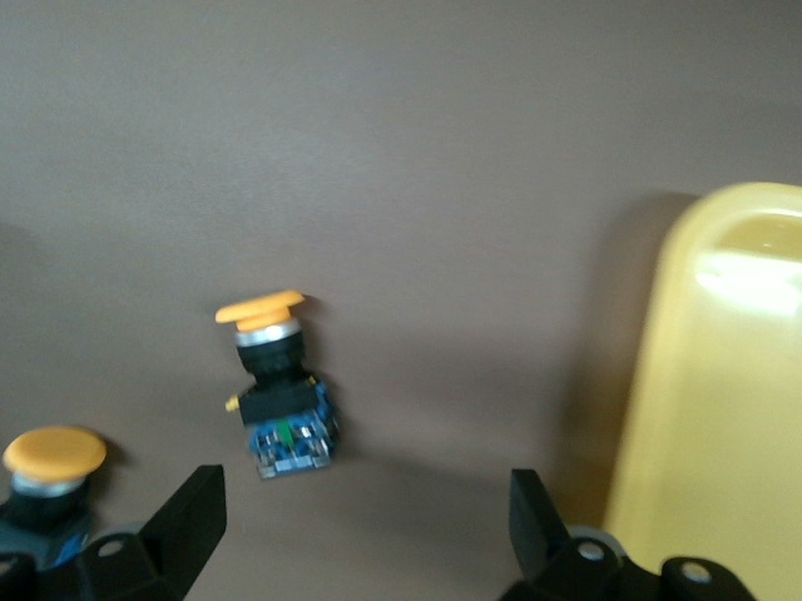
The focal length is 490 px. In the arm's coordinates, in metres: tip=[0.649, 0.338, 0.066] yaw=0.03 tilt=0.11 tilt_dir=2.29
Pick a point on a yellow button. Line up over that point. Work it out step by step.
Yellow button: at (59, 453)
Going straight down, the gripper lands at: (391, 419)
Gap right in the picture ≈ -0.153 m
Gap up in the picture ≈ -0.011 m
Picture right, in the arm's axes = (cos(yaw), sin(yaw)) = (cos(0.03), sin(0.03)) = (1.000, 0.030)
Picture up, in the arm's axes = (-sin(yaw), cos(yaw)) = (-0.030, 1.000)
Move = gap right × picture right + gap up × picture up = -0.153 × (1.000, 0.030) + (-0.011) × (-0.030, 1.000) = (-0.153, -0.016) m
Goal = tip + move = (0.649, 0.338) + (-0.153, -0.016) = (0.496, 0.322) m
Distance to move = √((-0.153)² + (-0.016)²) = 0.154 m
Lined up before moving (within 0.02 m)? 0.154 ≥ 0.02, so no
